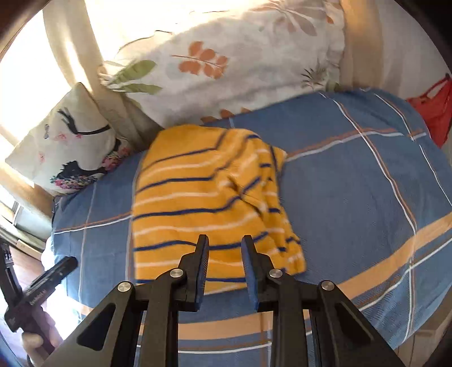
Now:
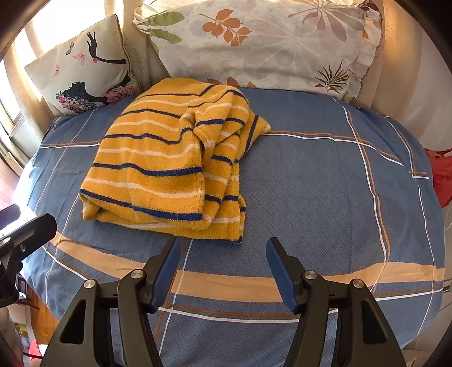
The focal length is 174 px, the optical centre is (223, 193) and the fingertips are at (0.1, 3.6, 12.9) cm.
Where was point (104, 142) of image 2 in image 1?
[138, 223]
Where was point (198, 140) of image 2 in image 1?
[252, 207]
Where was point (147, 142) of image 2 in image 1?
[193, 218]
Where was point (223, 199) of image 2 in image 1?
[286, 245]
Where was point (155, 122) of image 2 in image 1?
[188, 192]
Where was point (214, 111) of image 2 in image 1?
[249, 170]
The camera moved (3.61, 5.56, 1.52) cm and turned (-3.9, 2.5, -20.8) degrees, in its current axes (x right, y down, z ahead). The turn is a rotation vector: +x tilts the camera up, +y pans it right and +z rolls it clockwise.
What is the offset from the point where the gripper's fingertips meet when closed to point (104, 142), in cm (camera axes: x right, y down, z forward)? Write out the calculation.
In image 1: (138, 223)
Lens distortion: too large to triangulate
Depth by eye ≈ 19.1 cm
Right of the camera ≈ -16.3 cm
Down from the camera ≈ -7.1 cm
From the fingertips = (right, down, depth) − fingertips = (-16.3, -7.1, 19.1) − (0.1, 3.6, 12.9) = (-16.4, -10.7, 6.2) cm
Would closing now pinch that exact spot? no
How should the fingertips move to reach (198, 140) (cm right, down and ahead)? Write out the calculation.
In image 1: (252, 207)
Lens distortion: small
Without the rotation = (252, 207) rotated by (3.9, -2.5, 20.8) degrees = (240, 203)
Disparity in y = 203 − 140 = 63 px
Pixels from centre = 203 − 193 = 10 px
Depth = (focal length × move down − pixels from centre × move ahead) ÷ disparity = (174 × 5.56 − 10 × 1.52) ÷ 63 = (967.44 − 15.2) ÷ 63 = 952.24 ÷ 63 = 15.1 cm
Right of the camera ≈ -2.3 cm
Down from the camera ≈ -4.8 cm
From the fingertips = (right, down, depth) − fingertips = (-2.3, -4.8, 15.1) − (0.1, 3.6, 12.9) = (-2.4, -8.4, 2.2) cm
Would closing now pinch that exact spot? no
